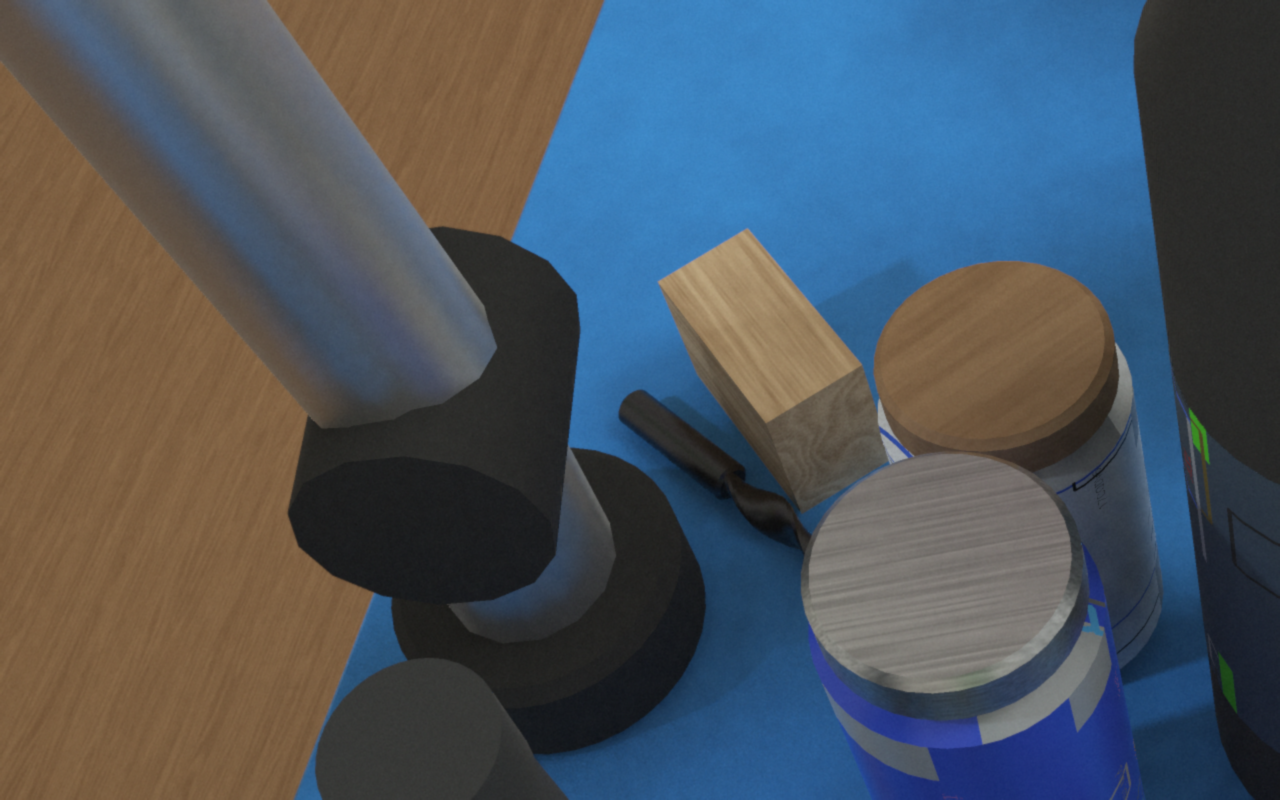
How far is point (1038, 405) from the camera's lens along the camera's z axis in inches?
17.80

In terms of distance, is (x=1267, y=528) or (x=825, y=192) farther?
(x=825, y=192)

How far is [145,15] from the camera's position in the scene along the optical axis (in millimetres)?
384

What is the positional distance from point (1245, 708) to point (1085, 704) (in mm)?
85

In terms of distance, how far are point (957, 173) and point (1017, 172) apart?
0.064 ft

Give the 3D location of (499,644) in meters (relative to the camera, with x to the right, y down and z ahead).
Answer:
(-0.038, 0.067, 0.553)

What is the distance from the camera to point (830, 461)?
0.584m

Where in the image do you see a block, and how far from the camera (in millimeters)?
[776, 369], 570 millimeters

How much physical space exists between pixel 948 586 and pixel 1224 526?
6.2 centimetres

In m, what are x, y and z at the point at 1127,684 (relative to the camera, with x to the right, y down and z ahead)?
(0.128, 0.075, 0.532)

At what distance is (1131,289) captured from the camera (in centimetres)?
61.0

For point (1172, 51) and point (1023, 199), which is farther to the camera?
point (1023, 199)

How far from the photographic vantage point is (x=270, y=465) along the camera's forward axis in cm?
185.6

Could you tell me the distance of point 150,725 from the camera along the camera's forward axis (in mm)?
1716

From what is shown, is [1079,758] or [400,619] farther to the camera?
[400,619]

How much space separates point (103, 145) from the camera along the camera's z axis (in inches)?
15.94

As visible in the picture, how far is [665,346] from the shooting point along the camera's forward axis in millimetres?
648

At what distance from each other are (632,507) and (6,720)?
4.391 ft
